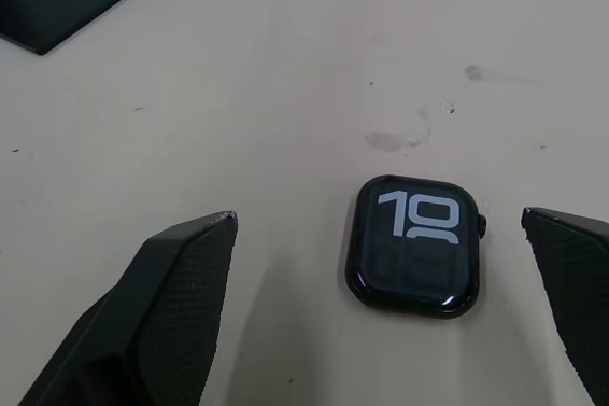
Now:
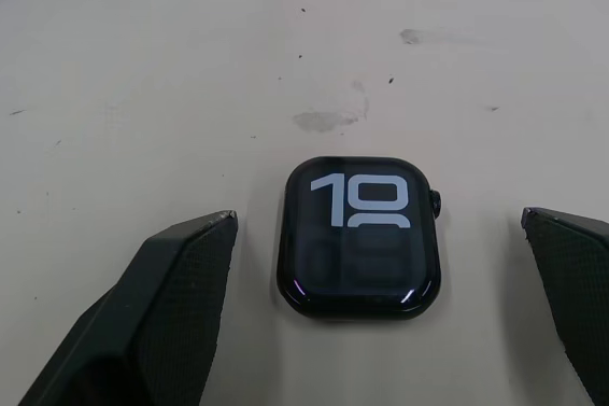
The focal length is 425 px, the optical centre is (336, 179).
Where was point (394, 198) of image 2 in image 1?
[447, 218]
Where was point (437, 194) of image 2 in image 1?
[483, 218]
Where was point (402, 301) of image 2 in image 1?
[444, 303]
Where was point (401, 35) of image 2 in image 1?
[465, 70]
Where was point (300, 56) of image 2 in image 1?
[374, 82]
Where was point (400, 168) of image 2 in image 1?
[455, 192]
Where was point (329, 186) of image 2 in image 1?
[394, 201]
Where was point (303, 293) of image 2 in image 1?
[365, 286]
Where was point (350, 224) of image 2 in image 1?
[408, 235]
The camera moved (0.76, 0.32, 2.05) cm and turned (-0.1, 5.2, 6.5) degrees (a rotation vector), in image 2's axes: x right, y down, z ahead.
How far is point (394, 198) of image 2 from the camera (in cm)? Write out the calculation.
Same point in image 1: (447, 218)
Lens distortion: small
With the camera's turn undone = (447, 218) rotated by (0.1, -5.2, -6.5) degrees = (410, 206)
Parallax in x = 410 - 394 = 16 px
Pixels from centre = 410 - 336 = 74 px
Depth = (focal length * move right - pixels from centre * move ahead) / parallax = (425 * 0.76 - 74 * 2.05) / 16 = (323 - 151.7) / 16 = 171.3 / 16 = 10.7 cm
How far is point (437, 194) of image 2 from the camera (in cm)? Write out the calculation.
Same point in image 1: (483, 218)
Lens distortion: small
With the camera's turn undone = (483, 218) rotated by (0.1, -5.2, -6.5) degrees = (444, 202)
Parallax in y = 202 - 194 = 8 px, too small to triangulate
Depth by eye ≈ 10.7 cm
